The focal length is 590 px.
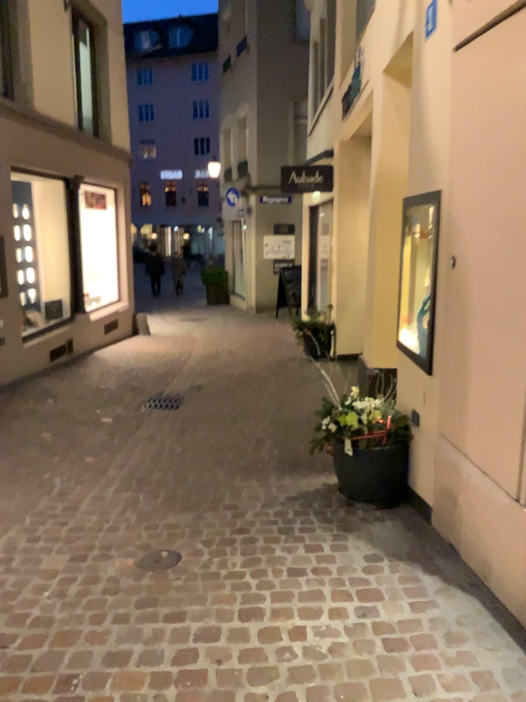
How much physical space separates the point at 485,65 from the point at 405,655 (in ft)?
7.09

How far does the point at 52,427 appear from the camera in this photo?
16.0ft

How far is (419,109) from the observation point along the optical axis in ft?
10.5

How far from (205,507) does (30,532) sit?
92cm

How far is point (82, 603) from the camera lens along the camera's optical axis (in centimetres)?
238

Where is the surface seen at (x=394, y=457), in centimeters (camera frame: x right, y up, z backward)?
(73, -63, -323)

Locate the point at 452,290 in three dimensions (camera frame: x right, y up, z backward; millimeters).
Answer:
(863, 238, -2666)

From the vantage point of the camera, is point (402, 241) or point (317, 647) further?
point (402, 241)

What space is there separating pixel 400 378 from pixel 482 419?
1.21 m

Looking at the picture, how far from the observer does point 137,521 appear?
124 inches

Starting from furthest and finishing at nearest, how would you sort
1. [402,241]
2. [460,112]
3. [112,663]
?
1. [402,241]
2. [460,112]
3. [112,663]

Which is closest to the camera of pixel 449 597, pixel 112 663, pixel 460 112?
pixel 112 663

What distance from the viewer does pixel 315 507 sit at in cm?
327

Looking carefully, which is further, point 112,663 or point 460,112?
point 460,112

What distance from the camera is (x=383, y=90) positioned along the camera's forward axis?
351cm

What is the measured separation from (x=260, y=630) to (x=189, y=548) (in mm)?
749

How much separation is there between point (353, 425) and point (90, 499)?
5.22ft

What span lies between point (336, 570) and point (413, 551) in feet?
1.34

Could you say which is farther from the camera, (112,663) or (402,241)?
(402,241)

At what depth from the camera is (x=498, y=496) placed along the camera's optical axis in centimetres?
224

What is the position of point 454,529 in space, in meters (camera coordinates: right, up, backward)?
(0.88, -0.85, -2.67)

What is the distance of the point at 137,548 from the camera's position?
283cm

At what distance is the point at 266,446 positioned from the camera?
4410 millimetres
